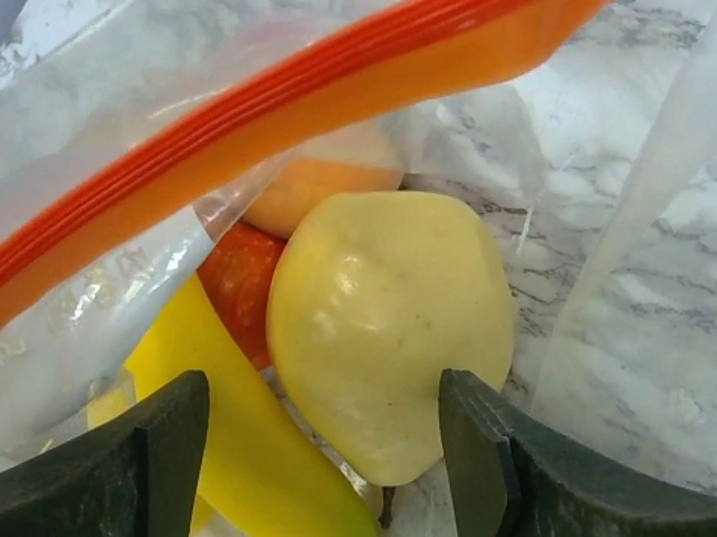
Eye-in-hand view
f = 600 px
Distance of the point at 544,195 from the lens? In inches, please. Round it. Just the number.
8
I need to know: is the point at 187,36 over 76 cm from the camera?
Nope
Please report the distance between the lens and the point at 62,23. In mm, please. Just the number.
480
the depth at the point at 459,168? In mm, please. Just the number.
234
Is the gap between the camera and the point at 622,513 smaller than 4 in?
Yep
